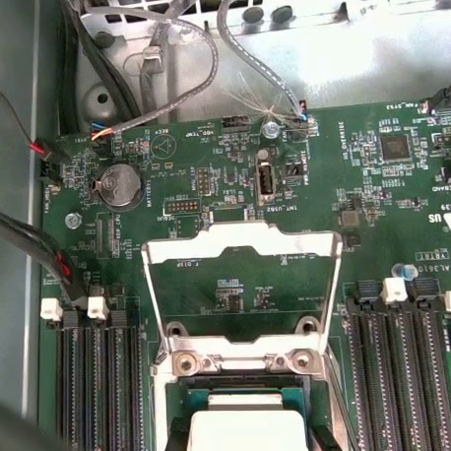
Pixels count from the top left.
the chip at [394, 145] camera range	16.9 centimeters
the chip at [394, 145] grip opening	1.1 centimeters
